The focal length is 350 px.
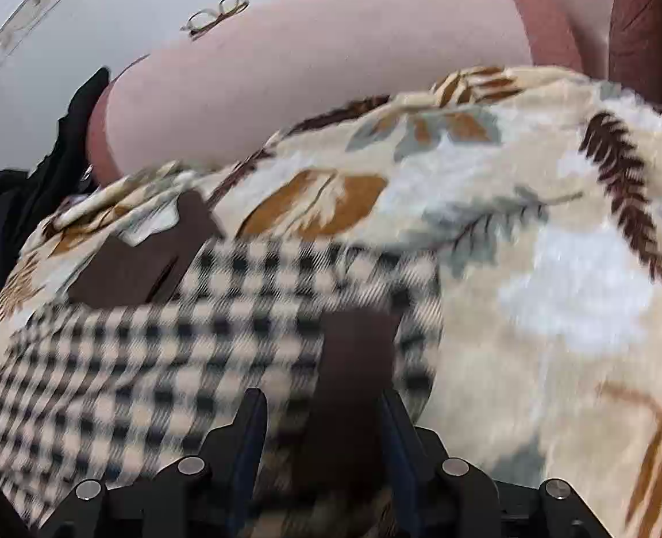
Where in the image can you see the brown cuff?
(355, 364)

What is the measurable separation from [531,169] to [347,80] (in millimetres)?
247

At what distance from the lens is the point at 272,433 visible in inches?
5.73

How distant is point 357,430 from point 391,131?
316mm

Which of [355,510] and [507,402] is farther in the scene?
[507,402]

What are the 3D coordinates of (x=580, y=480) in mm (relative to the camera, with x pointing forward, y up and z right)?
(101, -86, 108)

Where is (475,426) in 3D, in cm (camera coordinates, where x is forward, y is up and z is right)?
(14.0, -7.1, 6.7)

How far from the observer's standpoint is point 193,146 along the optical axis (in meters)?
0.46

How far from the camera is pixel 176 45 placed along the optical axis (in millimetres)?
437

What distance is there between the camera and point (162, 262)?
27.3 centimetres

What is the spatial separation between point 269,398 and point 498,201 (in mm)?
208

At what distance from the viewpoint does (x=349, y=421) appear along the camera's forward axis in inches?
5.39

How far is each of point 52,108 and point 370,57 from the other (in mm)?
866

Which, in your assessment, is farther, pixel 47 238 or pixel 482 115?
pixel 47 238

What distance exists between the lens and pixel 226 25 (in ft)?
1.36

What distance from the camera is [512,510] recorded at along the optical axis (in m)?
0.06

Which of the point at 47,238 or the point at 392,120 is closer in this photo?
the point at 392,120

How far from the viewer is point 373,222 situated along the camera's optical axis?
262 mm
